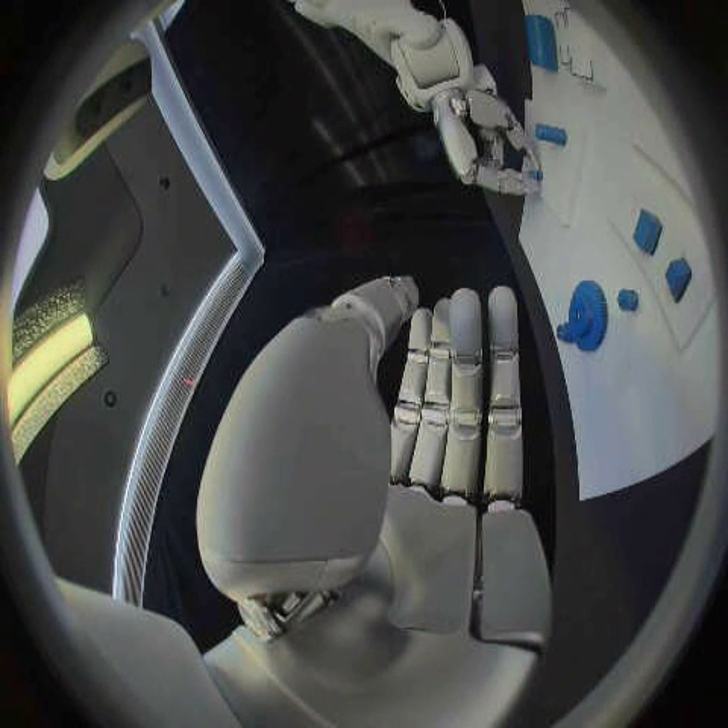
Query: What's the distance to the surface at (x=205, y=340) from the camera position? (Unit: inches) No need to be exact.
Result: 46 inches
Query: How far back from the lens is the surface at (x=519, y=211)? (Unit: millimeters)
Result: 301 millimeters
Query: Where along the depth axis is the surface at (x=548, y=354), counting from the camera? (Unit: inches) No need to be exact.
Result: 10 inches
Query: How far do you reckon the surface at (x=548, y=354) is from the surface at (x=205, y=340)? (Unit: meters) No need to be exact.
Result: 1.68 meters
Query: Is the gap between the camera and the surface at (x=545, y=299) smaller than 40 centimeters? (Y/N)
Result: Y
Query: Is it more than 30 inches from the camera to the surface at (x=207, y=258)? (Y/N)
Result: Y
